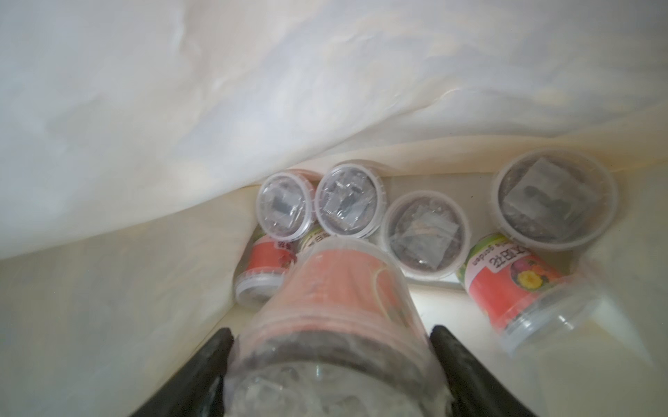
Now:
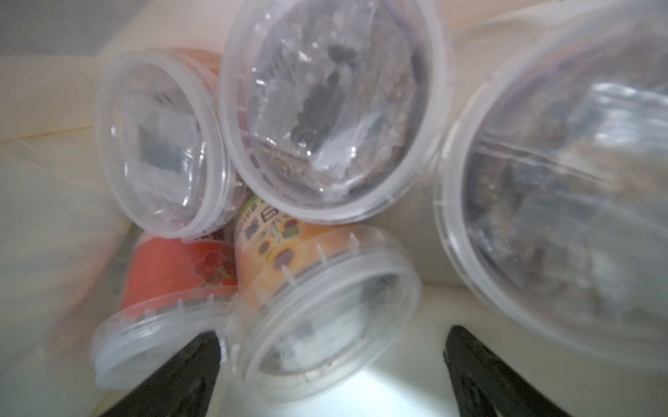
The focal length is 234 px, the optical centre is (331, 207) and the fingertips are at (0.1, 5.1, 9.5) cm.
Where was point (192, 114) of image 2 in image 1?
[301, 195]
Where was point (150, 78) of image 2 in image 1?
[285, 179]
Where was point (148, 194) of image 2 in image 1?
[271, 221]
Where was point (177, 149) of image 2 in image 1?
[289, 206]
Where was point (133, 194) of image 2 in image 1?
[264, 220]
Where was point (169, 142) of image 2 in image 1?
[286, 203]
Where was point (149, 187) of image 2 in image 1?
[272, 218]
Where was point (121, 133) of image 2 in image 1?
[266, 197]
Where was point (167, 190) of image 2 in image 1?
[280, 220]
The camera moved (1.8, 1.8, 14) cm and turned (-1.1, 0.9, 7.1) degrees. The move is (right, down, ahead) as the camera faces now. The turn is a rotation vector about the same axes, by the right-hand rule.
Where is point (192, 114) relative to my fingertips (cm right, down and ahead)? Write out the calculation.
Match in image 1: (301, 195)
Lens distortion: small
Without the rotation = (301, 195) rotated by (1.1, -0.9, -7.1) degrees = (296, 195)
Parallax in x = 296 - 192 = 104 px
Pixels from centre = 296 - 331 = -35 px
Depth = (focal length × move right - pixels from centre × move ahead) / parallax = (234 × 1.8 - (-35) × 14) / 104 = (421.2 - (-490)) / 104 = 911.2 / 104 = 8.8 cm
Right of the camera ≈ -5.2 cm
Down from the camera ≈ -3.3 cm
From the fingertips = (right, down, depth) - fingertips = (-5.2, -3.3, 8.8) - (0.1, 5.1, 9.5) = (-5.3, -8.4, -0.7) cm
Would closing now pinch that exact spot? no
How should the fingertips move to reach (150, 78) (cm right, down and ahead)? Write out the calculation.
Match in image 1: (285, 179)
Lens distortion: small
Without the rotation = (285, 179) rotated by (1.1, -0.9, -7.1) degrees = (278, 181)
Parallax in x = 278 - 150 = 128 px
Pixels from centre = 278 - 331 = -53 px
Depth = (focal length × move right - pixels from centre × move ahead) / parallax = (234 × 1.8 - (-53) × 14) / 128 = (421.2 - (-742)) / 128 = 1163.2 / 128 = 9.1 cm
Right of the camera ≈ -7.1 cm
Down from the camera ≈ -4.7 cm
From the fingertips = (right, down, depth) - fingertips = (-7.1, -4.7, 9.1) - (0.1, 5.1, 9.5) = (-7.2, -9.8, -0.4) cm
Would closing now pinch that exact spot? no
